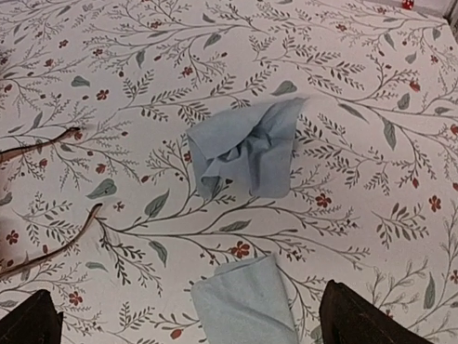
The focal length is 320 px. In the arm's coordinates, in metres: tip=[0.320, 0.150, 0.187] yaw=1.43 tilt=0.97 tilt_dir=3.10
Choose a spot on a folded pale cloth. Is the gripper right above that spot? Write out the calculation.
Folded pale cloth: pixel (250, 316)
Spot straight below the gripper: (222, 310)
Offset right in the image ~ 0.024 m
Offset up in the image ~ -0.007 m
Image right, in the arm's axes = (cos(yaw), sin(yaw)) = (cos(1.43), sin(1.43)) = (0.140, 0.990)
Image up, in the arm's axes = (-sin(yaw), cos(yaw)) = (-0.990, 0.140)
Move = offset right * image right + offset up * image up = 0.024 * (0.140, 0.990) + (-0.007) * (-0.990, 0.140) = (0.010, 0.023) m
Target = tip + move = (0.320, 0.150) + (0.010, 0.023) = (0.330, 0.173) m
Distance to move = sqrt(0.010**2 + 0.023**2) = 0.025 m
Lined up (within 0.02 m)? 0.025 >= 0.02, so no
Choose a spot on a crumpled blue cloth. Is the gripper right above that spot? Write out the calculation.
Crumpled blue cloth: pixel (246, 149)
Spot straight below the gripper: (222, 310)
Offset right in the image ~ 0.033 m
Offset up in the image ~ 0.144 m
Image right, in the arm's axes = (cos(yaw), sin(yaw)) = (cos(1.43), sin(1.43)) = (0.140, 0.990)
Image up, in the arm's axes = (-sin(yaw), cos(yaw)) = (-0.990, 0.140)
Move = offset right * image right + offset up * image up = 0.033 * (0.140, 0.990) + 0.144 * (-0.990, 0.140) = (-0.138, 0.053) m
Target = tip + move = (0.320, 0.150) + (-0.138, 0.053) = (0.182, 0.203) m
Distance to move = sqrt((-0.138)**2 + 0.053**2) = 0.148 m
Lined up (within 0.02 m)? 0.148 >= 0.02, so no
